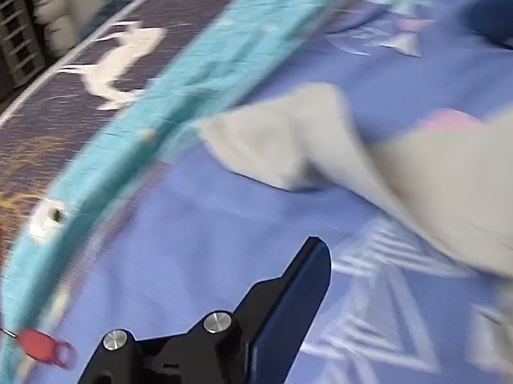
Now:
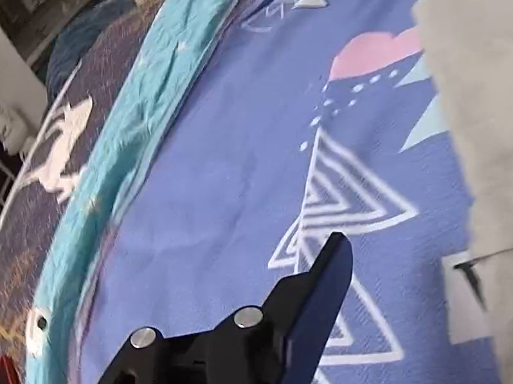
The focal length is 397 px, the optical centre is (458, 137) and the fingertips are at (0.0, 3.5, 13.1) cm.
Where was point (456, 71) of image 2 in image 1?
out of view
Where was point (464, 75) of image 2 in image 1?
out of view
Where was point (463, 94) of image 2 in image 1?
out of view
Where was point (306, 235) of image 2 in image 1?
[377, 258]
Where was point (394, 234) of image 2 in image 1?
[447, 281]
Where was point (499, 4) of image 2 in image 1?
out of view
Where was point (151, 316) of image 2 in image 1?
[187, 261]
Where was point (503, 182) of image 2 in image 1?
out of view
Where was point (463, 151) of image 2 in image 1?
out of view
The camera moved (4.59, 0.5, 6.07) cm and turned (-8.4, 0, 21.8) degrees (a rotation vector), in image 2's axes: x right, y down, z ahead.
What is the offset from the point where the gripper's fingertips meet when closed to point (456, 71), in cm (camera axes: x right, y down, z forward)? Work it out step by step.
Same point in image 1: out of view, so can't triangulate
Depth by eye ≈ 19.3 cm
Right of the camera = (x - centre x) · depth / focal length = (456 - 458) · 19.3 / 397 = -0.1 cm
Down from the camera = (y - centre y) · depth / focal length = (71 - 137) · 19.3 / 397 = -3.2 cm
From the fingertips = (right, down, depth) - fingertips = (-0.1, -3.2, 19.3) - (0.0, 3.5, 13.1) = (-0.1, -6.7, 6.2) cm
Would closing now pinch that exact spot? no
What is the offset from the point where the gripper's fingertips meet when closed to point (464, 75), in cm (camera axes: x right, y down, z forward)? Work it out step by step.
Same point in image 1: out of view, so can't triangulate
Depth by eye ≈ 19.0 cm
Right of the camera = (x - centre x) · depth / focal length = (464 - 458) · 19.0 / 397 = 0.3 cm
Down from the camera = (y - centre y) · depth / focal length = (75 - 137) · 19.0 / 397 = -3.0 cm
From the fingertips = (right, down, depth) - fingertips = (0.3, -3.0, 19.0) - (0.0, 3.5, 13.1) = (0.3, -6.5, 5.9) cm
Would closing now pinch that exact spot? no
